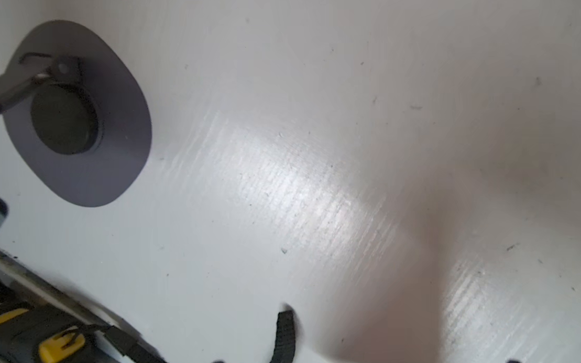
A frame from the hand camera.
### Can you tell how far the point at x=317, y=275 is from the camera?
17.4 cm

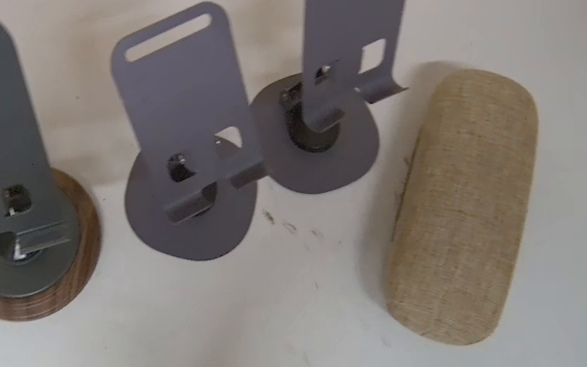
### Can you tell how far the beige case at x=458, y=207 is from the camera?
29.4 cm

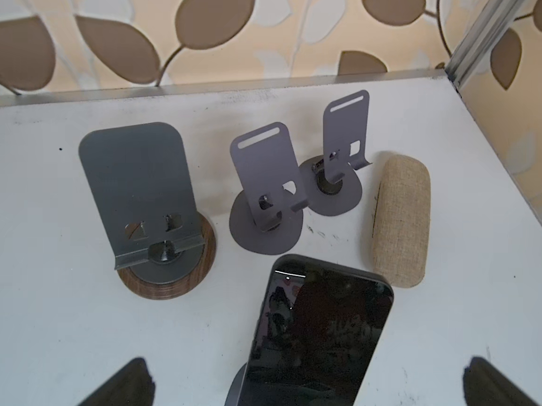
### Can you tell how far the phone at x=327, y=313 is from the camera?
17.8 cm

